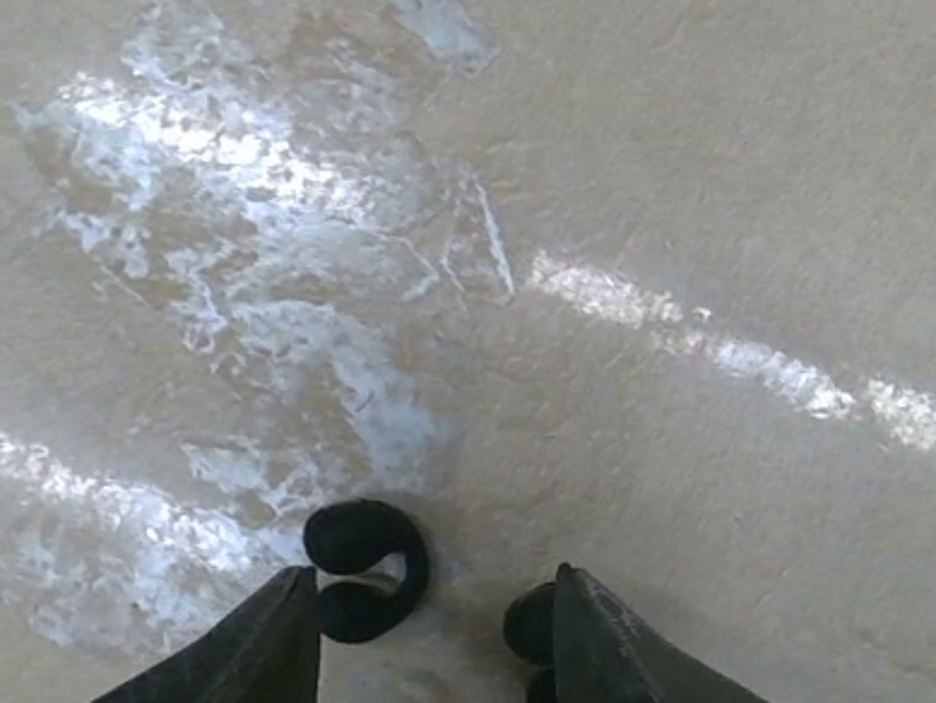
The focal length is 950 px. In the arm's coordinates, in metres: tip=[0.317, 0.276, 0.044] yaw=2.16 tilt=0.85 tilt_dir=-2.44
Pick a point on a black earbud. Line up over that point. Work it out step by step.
Black earbud: pixel (352, 533)
Spot straight below the gripper: (455, 564)
Gap right in the image: about -0.017 m
Gap up in the image: about 0.007 m
Image right, in the arm's axes = (cos(yaw), sin(yaw)) = (cos(2.16), sin(2.16)) = (-0.556, 0.831)
Image up, in the arm's axes = (-sin(yaw), cos(yaw)) = (-0.831, -0.556)
Move = gap right * image right + gap up * image up = -0.017 * (-0.556, 0.831) + 0.007 * (-0.831, -0.556) = (0.004, -0.018) m
Target = tip + move = (0.317, 0.276) + (0.004, -0.018) = (0.321, 0.258) m
Distance to move = sqrt(0.004^2 + (-0.018)^2) = 0.018 m
Already lined up (within 0.02 m)? 0.018 < 0.02, so yes
